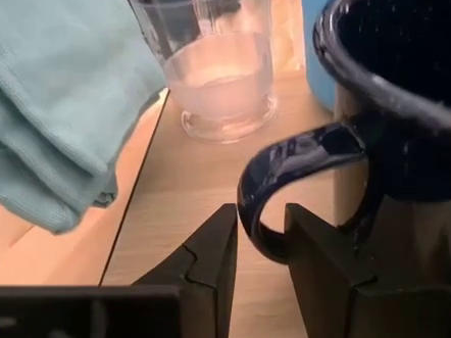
sideways offset of the black cup near (439, 44) from fingertips: 0.07 m right
forward reach from the fingertips to the black cup near (439, 44): 0.03 m
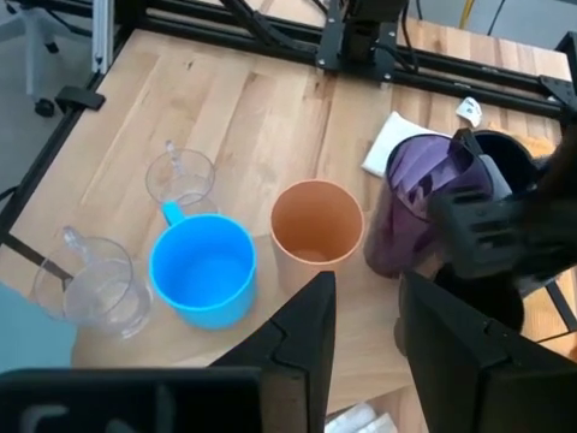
sideways offset of the purple tumbler near (433, 164) from fingertips: 0.08 m right
forward reach from the fingertips to the purple tumbler near (433, 164): 0.24 m
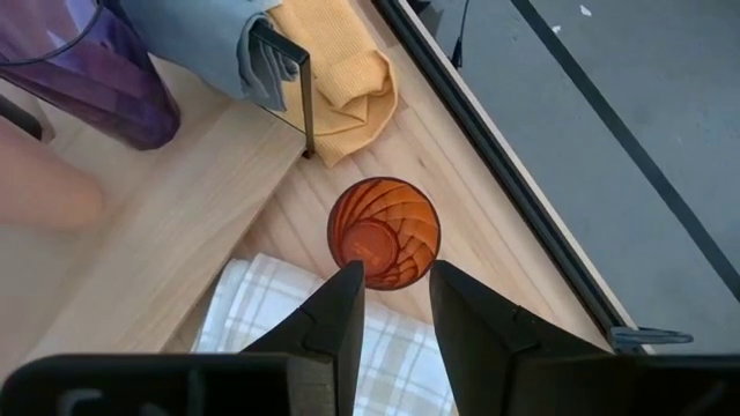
sideways offset of the blue-grey cloth near (193, 30) from fingertips: 0.13 m left
forward reach from the fingertips to the blue-grey cloth near (193, 30): 0.18 m
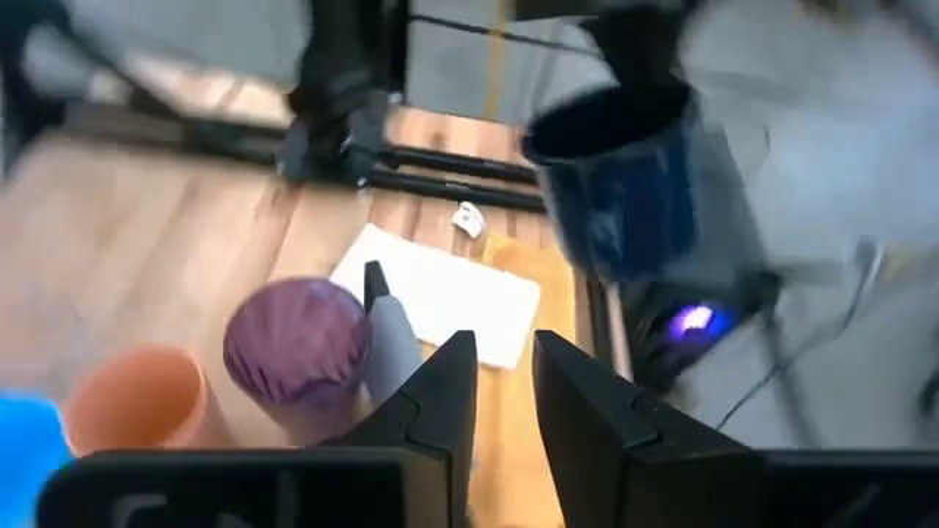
sideways offset of the purple tumbler near (298, 335) from fingertips: 0.12 m left
forward reach from the fingertips to the ribbed orange cup near (141, 405): 0.19 m
